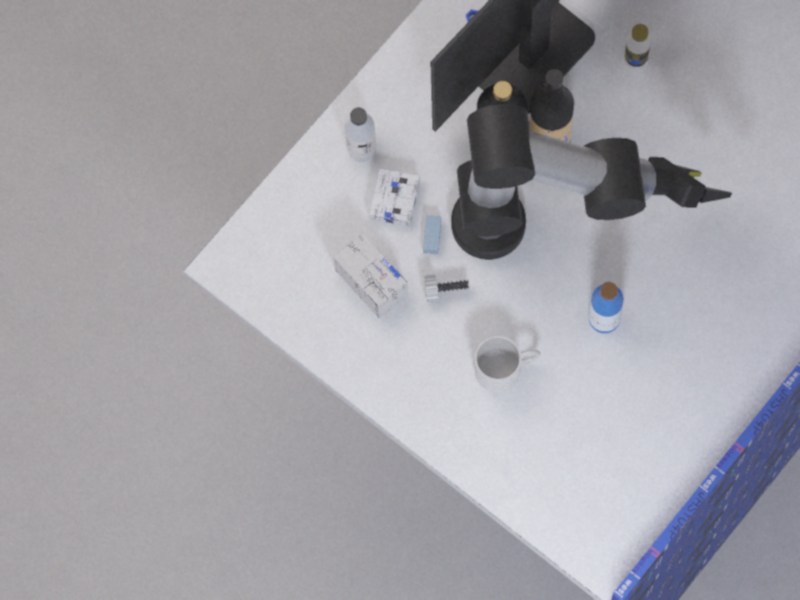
How far is the point at column 374, row 299 from me, looking through this camera?
(1) 10.07m
(2) 2.30m
(3) 21.05m
(4) 4.82m
-> (4) 4.82m
If I'm looking through this camera, how far away is the box seen at column 394, row 197?
(1) 1.67m
(2) 4.92m
(3) 2.39m
(4) 3.43m
-> (2) 4.92m
Can you measure the monitor seen at column 506, row 51 to the box seen at column 394, row 197?
(1) 1.22m
(2) 0.51m
(3) 0.33m
(4) 0.79m
-> (3) 0.33m
What distance separates the point at column 123, row 288 from the bottle seen at column 552, row 108?
(1) 1.39m
(2) 2.44m
-> (1) 1.39m
Depth to the monitor seen at column 506, row 51, please.
(1) 24.99m
(2) 4.91m
(3) 8.45m
(4) 14.53m
-> (2) 4.91m
